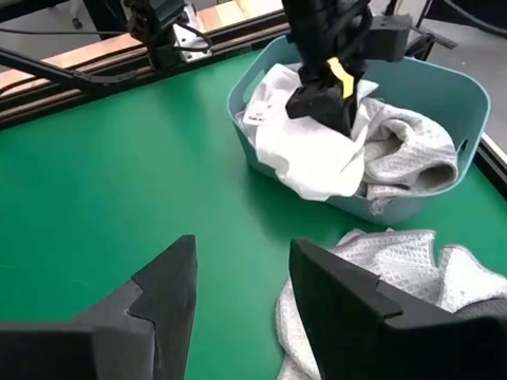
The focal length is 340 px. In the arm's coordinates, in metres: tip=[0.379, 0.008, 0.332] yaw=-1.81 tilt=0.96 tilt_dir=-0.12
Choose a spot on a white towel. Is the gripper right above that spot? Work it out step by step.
White towel: pixel (456, 284)
Going straight down, the gripper lands at: (270, 370)
Offset right in the image ~ 0.170 m
Offset up in the image ~ 0.053 m
Image right, in the arm's axes = (cos(yaw), sin(yaw)) = (cos(-1.81), sin(-1.81)) = (-0.237, -0.972)
Image up, in the arm's axes = (-sin(yaw), cos(yaw)) = (0.972, -0.237)
Move = offset right * image right + offset up * image up = 0.170 * (-0.237, -0.972) + 0.053 * (0.972, -0.237) = (0.011, -0.178) m
Goal = tip + move = (0.379, 0.008) + (0.011, -0.178) = (0.390, -0.170) m
Length of the move = sqrt(0.011**2 + (-0.178)**2) = 0.178 m
Lined up (within 0.02 m)? 0.178 >= 0.02, so no
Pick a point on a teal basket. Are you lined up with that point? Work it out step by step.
Teal basket: pixel (426, 89)
Going straight down, the gripper lands at: (270, 370)
Offset right in the image ~ 0.231 m
Offset up in the image ~ 0.309 m
Image right, in the arm's axes = (cos(yaw), sin(yaw)) = (cos(-1.81), sin(-1.81)) = (-0.237, -0.972)
Image up, in the arm's axes = (-sin(yaw), cos(yaw)) = (0.972, -0.237)
Move = offset right * image right + offset up * image up = 0.231 * (-0.237, -0.972) + 0.309 * (0.972, -0.237) = (0.246, -0.298) m
Goal = tip + move = (0.379, 0.008) + (0.246, -0.298) = (0.625, -0.290) m
Length of the move = sqrt(0.246**2 + (-0.298)**2) = 0.386 m
Lined up (within 0.02 m)? 0.386 >= 0.02, so no
